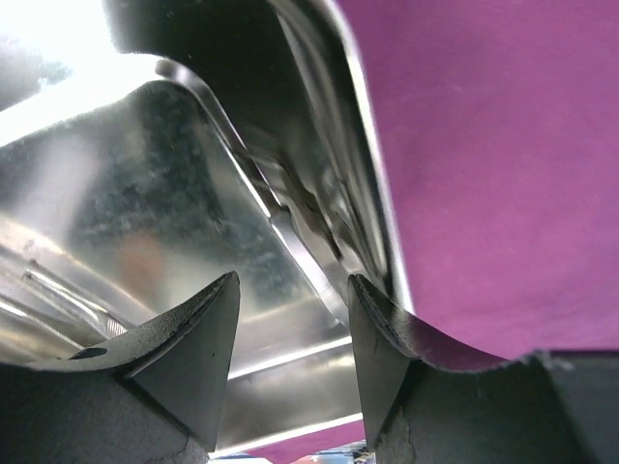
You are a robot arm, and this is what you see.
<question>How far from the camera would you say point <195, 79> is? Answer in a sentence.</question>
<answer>Point <195, 79> appears at a camera distance of 9.9 cm.</answer>
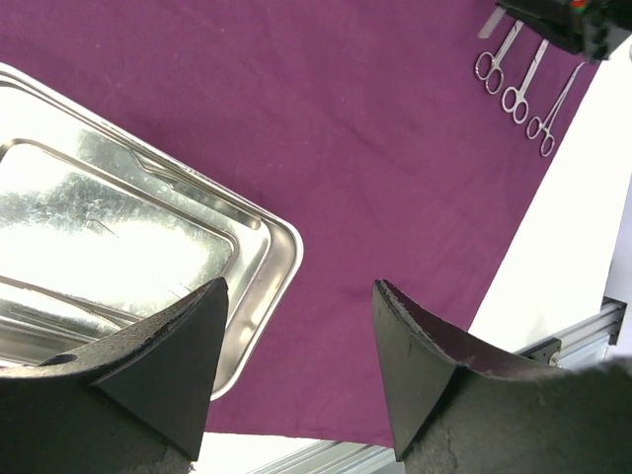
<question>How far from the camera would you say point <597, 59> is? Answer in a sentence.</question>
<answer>Point <597, 59> appears at a camera distance of 32.4 cm.</answer>
